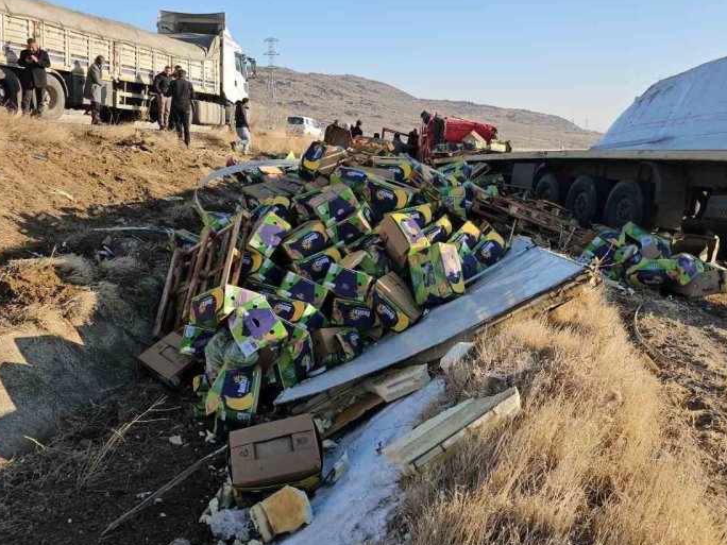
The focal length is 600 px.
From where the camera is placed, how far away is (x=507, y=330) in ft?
14.1

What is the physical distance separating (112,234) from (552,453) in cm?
614

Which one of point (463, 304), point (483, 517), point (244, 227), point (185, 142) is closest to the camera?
point (483, 517)

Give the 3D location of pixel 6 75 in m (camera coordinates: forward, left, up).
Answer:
(12.59, 6.96, 3.86)

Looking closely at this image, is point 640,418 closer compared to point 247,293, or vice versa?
point 640,418

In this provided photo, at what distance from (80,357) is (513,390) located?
3.82 metres

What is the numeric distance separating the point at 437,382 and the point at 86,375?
3.02 m

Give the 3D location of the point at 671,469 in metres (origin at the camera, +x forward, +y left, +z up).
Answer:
(2.68, -1.43, -0.91)

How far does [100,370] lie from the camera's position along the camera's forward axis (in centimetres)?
539

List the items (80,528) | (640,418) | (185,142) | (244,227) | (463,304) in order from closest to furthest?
(640,418)
(80,528)
(463,304)
(244,227)
(185,142)

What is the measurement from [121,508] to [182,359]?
157 cm

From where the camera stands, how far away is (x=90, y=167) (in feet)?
31.4

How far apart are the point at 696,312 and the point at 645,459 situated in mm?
3929

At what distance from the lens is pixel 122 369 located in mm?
5567

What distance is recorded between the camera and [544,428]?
2814 mm

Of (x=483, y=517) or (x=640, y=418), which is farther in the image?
(x=640, y=418)

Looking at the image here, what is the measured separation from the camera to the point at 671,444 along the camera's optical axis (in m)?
3.22

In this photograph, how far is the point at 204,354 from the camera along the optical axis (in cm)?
512

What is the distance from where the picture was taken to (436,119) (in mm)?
16097

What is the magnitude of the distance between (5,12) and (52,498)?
12.1 metres

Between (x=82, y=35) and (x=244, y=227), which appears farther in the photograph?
(x=82, y=35)

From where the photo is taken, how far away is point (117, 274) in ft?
21.2

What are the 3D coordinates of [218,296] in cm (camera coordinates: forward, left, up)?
(499, 116, -20)
